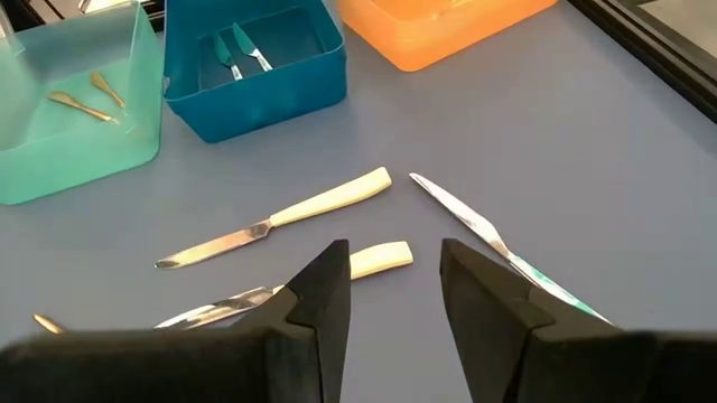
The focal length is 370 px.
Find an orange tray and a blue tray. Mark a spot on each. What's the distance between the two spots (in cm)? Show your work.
Orange tray: at (417, 29), depth ≈ 36.8 cm
Blue tray: at (225, 106), depth ≈ 35.8 cm
Gap across the image ≈ 20.6 cm
Depth gap = 36.8 - 35.8 = 1.0 cm
Distance = √(gap across the image² + depth gap²) = √(20.6² + 1.0²) = 20.6 cm
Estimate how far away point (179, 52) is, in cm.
43.6
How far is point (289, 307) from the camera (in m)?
0.07
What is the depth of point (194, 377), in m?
0.04
